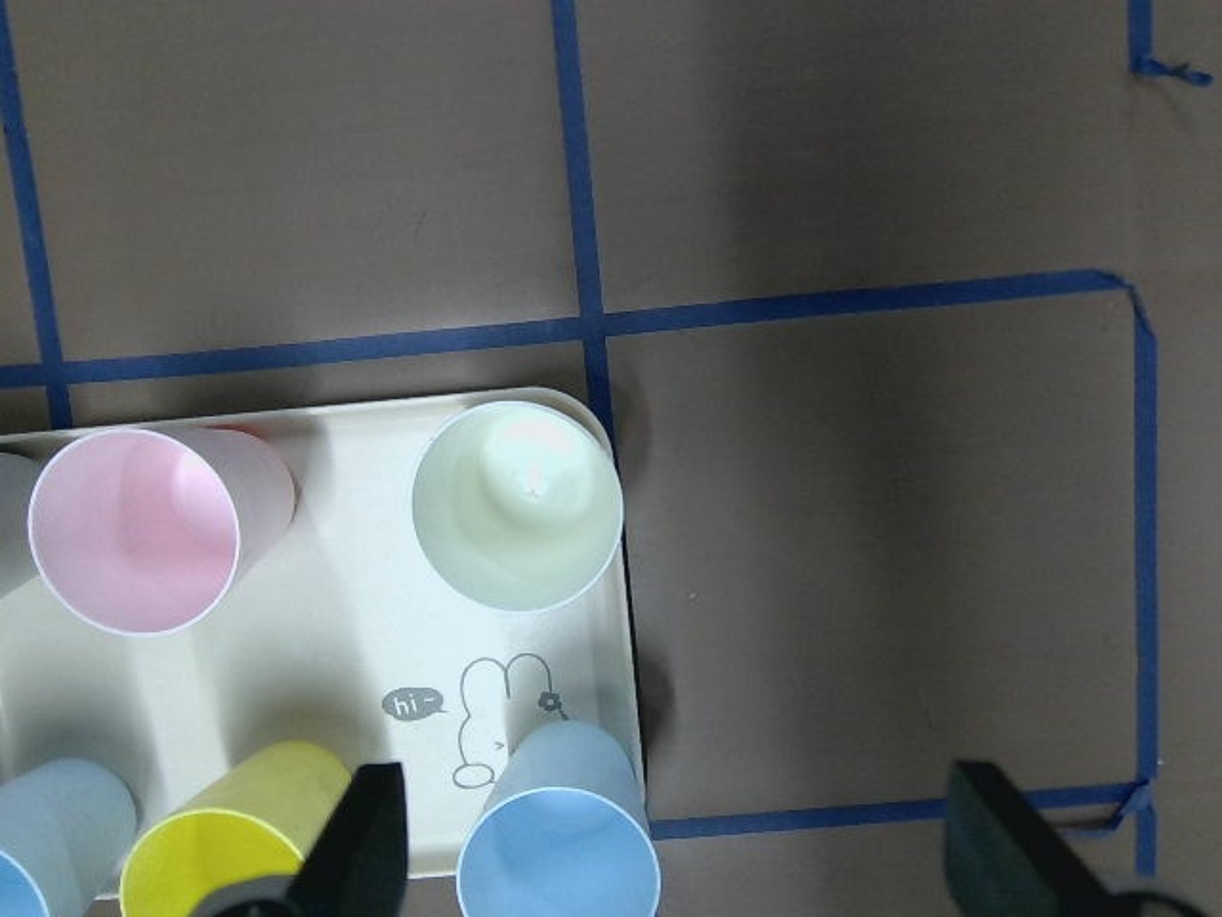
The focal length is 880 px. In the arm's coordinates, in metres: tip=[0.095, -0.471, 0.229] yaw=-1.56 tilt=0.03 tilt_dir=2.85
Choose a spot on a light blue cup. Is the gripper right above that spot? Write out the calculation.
Light blue cup: pixel (65, 812)
Spot straight below the gripper: (649, 519)
Gap right in the picture ~ -0.244 m
Gap up in the picture ~ -0.113 m
Picture right, in the arm's axes = (cos(yaw), sin(yaw)) = (cos(-1.56), sin(-1.56)) = (0.011, -1.000)
Picture up, in the arm's axes = (-sin(yaw), cos(yaw)) = (1.000, 0.011)
Move = gap right * picture right + gap up * picture up = -0.244 * (0.011, -1.000) + (-0.113) * (1.000, 0.011) = (-0.116, 0.243) m
New position = tip + move = (0.095, -0.471) + (-0.116, 0.243) = (-0.021, -0.228) m
Length of the move = sqrt((-0.116)**2 + 0.243**2) = 0.269 m
Lined up (within 0.02 m)? 0.269 >= 0.02, so no
